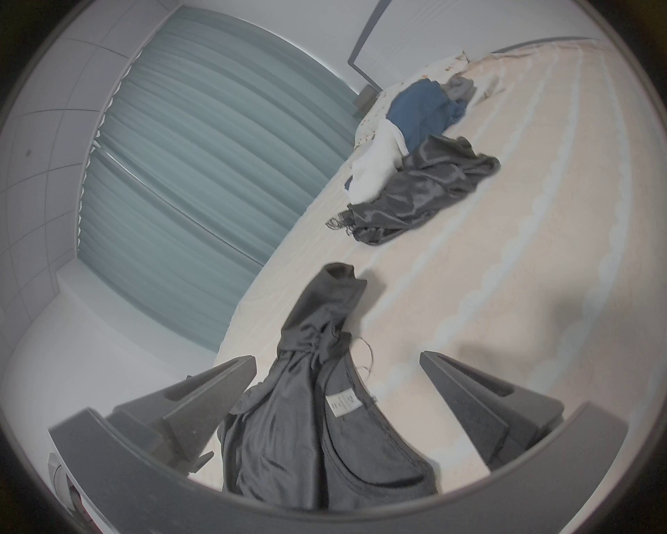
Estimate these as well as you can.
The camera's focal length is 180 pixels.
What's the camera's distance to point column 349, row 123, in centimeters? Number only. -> 126.0
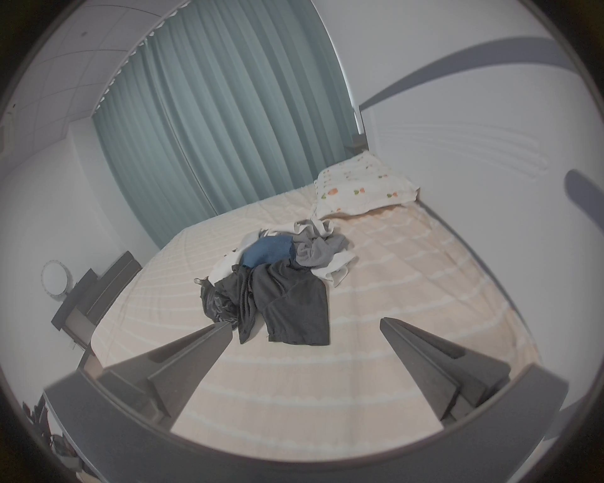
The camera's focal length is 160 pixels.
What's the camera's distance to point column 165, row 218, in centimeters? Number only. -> 194.2
